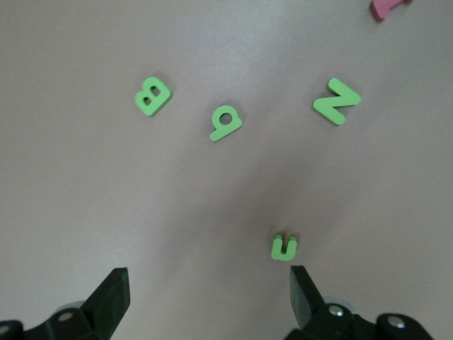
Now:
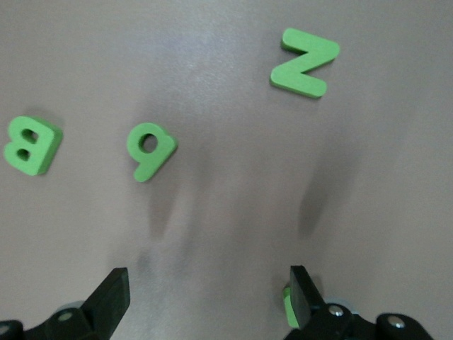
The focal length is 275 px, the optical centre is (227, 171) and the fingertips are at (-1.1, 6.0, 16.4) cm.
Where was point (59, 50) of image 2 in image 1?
[188, 41]
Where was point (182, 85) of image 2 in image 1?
[257, 89]
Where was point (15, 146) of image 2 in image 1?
[143, 94]
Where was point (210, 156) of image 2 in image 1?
[260, 138]
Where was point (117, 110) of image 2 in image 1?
[212, 91]
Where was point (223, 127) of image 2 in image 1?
[273, 124]
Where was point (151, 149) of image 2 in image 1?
[226, 122]
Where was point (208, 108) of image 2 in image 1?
[268, 109]
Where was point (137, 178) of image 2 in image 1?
[211, 138]
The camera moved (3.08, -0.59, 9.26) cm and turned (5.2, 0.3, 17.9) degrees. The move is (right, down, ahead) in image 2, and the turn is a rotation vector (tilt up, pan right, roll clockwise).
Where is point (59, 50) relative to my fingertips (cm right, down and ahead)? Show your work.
Same point in image 1: (188, 41)
Lens distortion: small
Without the rotation = (188, 41) rotated by (-5.2, -0.3, -17.9) degrees = (155, 87)
Shift in x = 155 - 59 = 96 px
Pixels from centre = 155 - 227 = -72 px
Depth = (focal length · move right - pixels from centre · move ahead) / shift = (275 · 3.08 - (-72) · 9.26) / 96 = (847 - (-666.72)) / 96 = 1513.72 / 96 = 15.8 cm
Right of the camera = (x - centre x) · depth / focal length = (59 - 227) · 15.8 / 275 = -9.7 cm
Down from the camera = (y - centre y) · depth / focal length = (50 - 171) · 15.8 / 275 = -7.0 cm
From the fingertips = (right, down, depth) - fingertips = (-9.7, -7.0, 15.8) - (-1.1, 6.0, 16.4) = (-8.6, -13.0, -0.6) cm
Between the fingers? no
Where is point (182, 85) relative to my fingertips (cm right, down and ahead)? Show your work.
Same point in image 1: (257, 89)
Lens distortion: small
Without the rotation = (257, 89) rotated by (-5.2, -0.3, -17.9) degrees = (233, 110)
Shift in x = 233 - 182 = 51 px
Pixels from centre = 233 - 227 = 6 px
Depth = (focal length · move right - pixels from centre · move ahead) / shift = (275 · 3.08 - 6 · 9.26) / 51 = (847 - 55.56) / 51 = 791.44 / 51 = 15.5 cm
Right of the camera = (x - centre x) · depth / focal length = (182 - 227) · 15.5 / 275 = -2.5 cm
Down from the camera = (y - centre y) · depth / focal length = (85 - 171) · 15.5 / 275 = -4.8 cm
From the fingertips = (right, down, depth) - fingertips = (-2.5, -4.8, 15.5) - (-1.1, 6.0, 16.4) = (-1.4, -10.8, -0.9) cm
Between the fingers? no
